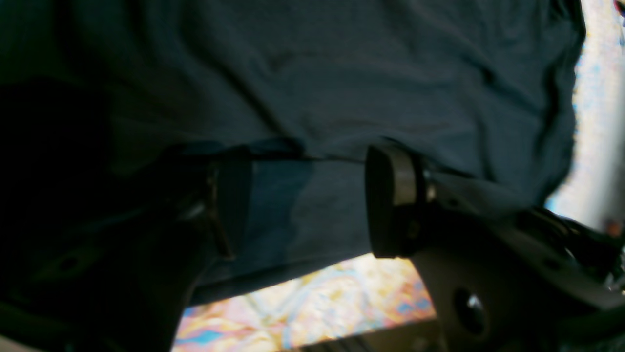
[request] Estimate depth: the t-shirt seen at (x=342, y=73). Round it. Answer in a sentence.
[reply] The t-shirt seen at (x=342, y=73) sits 7 in from the camera.
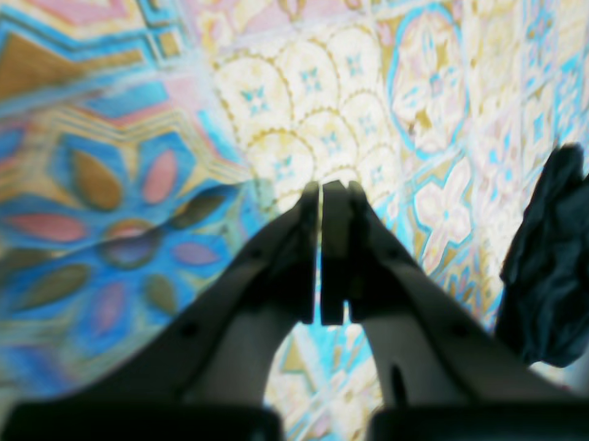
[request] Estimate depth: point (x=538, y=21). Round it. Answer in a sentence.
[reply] Point (x=538, y=21) sits 10 in from the camera.
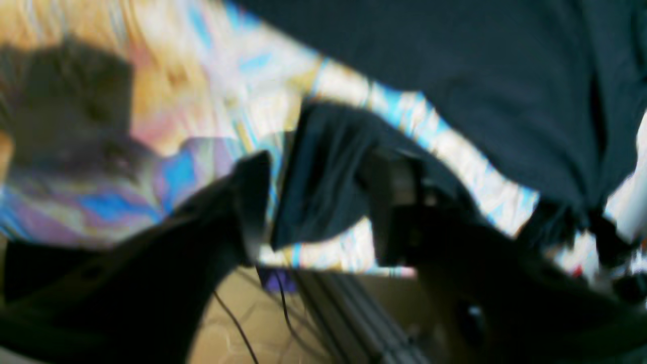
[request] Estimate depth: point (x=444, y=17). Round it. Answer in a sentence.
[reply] Point (x=444, y=17) sits 7 in from the camera.
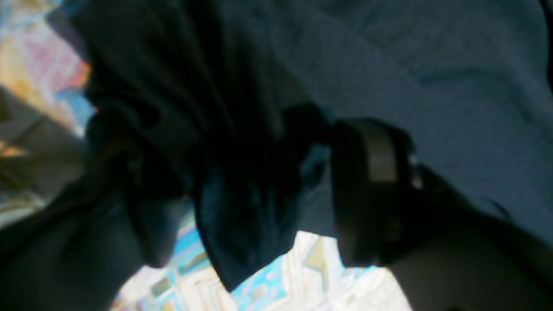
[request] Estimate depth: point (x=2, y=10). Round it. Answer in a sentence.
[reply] Point (x=2, y=10) sits 3 in from the camera.
